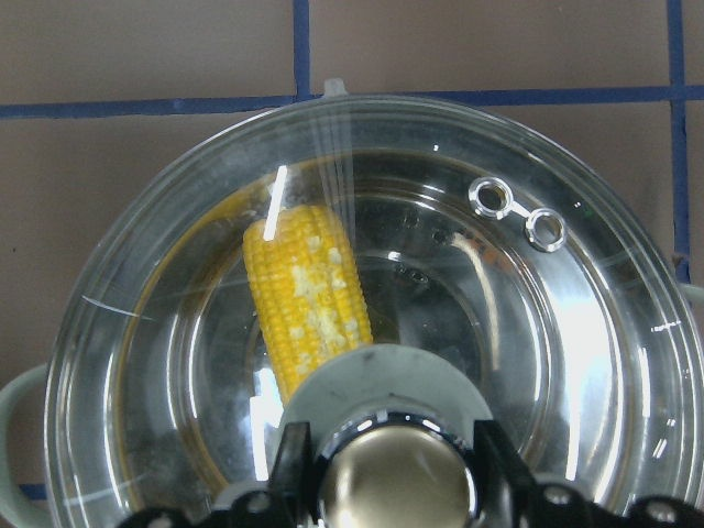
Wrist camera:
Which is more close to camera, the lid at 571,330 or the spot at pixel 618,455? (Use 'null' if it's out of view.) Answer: the spot at pixel 618,455
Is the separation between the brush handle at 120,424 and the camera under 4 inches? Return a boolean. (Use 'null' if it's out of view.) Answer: null
